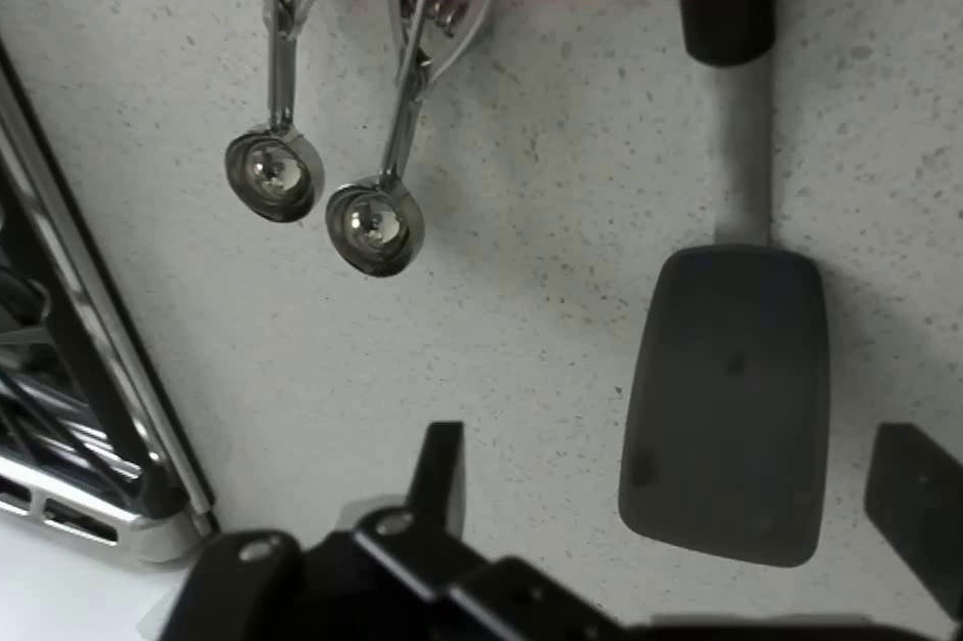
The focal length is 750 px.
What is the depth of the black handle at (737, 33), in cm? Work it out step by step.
Real size ≈ 2.7 cm
Endpoints: (683, 33), (775, 33)
Size in the image = 775 - 683 = 92 px
Distance from the camera = focal length * real size / size in the image = 750 * 2.7 / 92 = 22.0 cm
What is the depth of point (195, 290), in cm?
46.2
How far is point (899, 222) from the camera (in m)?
0.251
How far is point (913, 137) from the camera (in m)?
0.233
